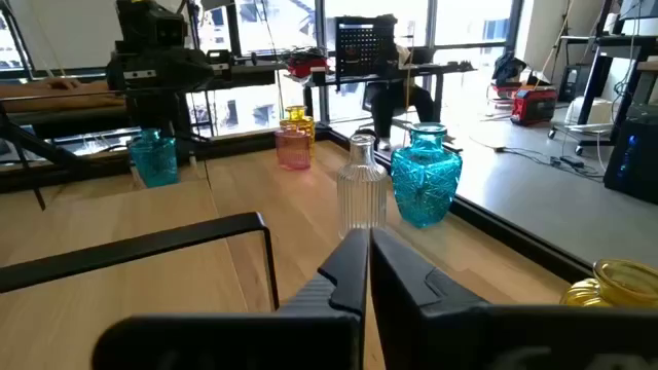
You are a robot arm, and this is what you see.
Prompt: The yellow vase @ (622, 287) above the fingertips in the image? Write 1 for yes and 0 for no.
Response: 0

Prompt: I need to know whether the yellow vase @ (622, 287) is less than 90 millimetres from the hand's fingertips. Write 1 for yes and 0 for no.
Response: 0

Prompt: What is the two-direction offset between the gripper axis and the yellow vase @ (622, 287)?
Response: 146 millimetres right; 60 millimetres down

